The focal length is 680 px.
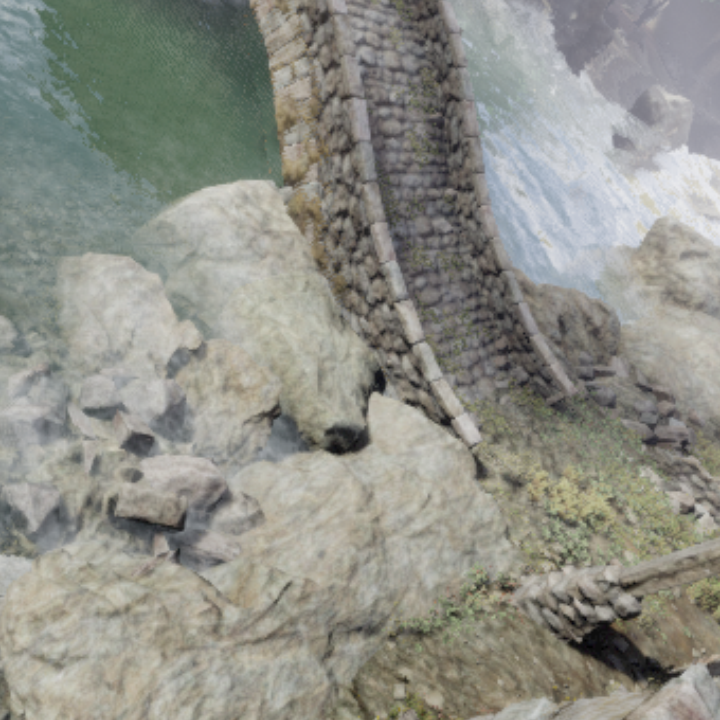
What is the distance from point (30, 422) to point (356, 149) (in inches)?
283

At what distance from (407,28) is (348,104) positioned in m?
4.04

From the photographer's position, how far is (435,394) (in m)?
11.7

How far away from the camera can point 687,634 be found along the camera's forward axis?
11.0 m

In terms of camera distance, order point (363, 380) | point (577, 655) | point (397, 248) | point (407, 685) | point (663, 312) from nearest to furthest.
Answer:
point (407, 685) < point (577, 655) < point (363, 380) < point (397, 248) < point (663, 312)

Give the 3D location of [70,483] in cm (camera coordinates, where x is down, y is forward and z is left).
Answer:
(143, 736, 333)

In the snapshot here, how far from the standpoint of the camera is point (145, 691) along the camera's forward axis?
622cm

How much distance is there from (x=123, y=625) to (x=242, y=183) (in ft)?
28.5

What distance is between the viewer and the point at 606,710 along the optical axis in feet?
16.8

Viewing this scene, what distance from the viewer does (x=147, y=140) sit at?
13579 mm

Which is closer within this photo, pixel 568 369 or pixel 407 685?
pixel 407 685

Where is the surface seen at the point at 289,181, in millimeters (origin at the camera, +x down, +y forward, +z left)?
(-3402, 12793, 1407)

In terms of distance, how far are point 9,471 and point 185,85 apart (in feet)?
38.2

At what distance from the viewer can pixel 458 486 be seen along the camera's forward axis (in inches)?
422

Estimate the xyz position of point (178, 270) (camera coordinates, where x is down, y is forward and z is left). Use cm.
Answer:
(-158, 1153, 322)

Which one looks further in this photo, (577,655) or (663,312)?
(663,312)

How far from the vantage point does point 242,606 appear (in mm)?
7524

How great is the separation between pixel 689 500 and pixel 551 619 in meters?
5.63

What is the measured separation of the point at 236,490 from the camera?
8580 mm

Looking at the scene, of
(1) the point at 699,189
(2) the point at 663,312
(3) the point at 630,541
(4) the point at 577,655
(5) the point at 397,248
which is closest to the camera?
(4) the point at 577,655

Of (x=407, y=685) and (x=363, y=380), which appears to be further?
(x=363, y=380)

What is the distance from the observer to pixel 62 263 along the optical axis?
9936 millimetres

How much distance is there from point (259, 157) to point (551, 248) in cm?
1428
